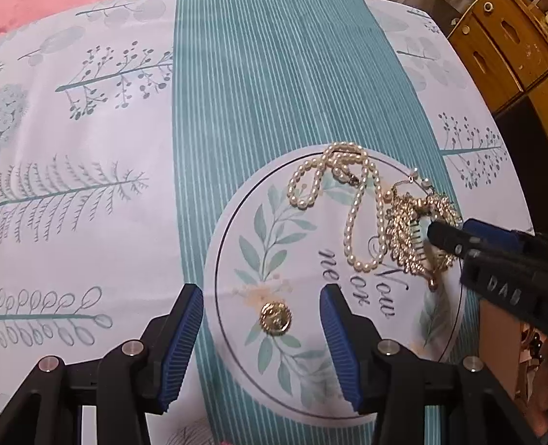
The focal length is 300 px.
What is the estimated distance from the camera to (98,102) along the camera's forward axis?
19.0cm

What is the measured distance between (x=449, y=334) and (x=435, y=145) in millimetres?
167

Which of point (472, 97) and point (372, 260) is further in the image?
point (472, 97)

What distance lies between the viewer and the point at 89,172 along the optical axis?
17.6cm

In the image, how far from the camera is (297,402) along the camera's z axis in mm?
165

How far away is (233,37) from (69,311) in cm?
25.6

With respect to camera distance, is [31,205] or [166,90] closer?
[31,205]

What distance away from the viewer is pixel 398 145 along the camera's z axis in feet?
0.761

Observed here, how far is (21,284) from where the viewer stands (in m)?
0.146

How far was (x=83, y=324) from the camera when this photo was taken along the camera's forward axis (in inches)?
5.95

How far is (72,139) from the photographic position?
17.9 cm

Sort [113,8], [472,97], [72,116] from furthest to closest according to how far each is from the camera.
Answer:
[472,97], [113,8], [72,116]

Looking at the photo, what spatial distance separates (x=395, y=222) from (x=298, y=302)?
94mm

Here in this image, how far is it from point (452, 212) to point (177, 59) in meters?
0.268

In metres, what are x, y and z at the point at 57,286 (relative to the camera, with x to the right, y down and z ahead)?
(-0.139, 0.043, 0.153)

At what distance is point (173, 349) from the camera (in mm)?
80

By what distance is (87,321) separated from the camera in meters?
0.152

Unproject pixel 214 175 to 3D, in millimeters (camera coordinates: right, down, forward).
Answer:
(-39, -31, 194)

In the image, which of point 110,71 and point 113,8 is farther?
point 113,8

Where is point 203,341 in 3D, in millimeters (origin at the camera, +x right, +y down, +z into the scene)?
(-41, 72, 165)

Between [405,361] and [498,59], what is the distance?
97.2 cm

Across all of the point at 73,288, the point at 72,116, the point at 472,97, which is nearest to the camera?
the point at 73,288

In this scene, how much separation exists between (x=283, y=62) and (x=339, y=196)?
12.7cm
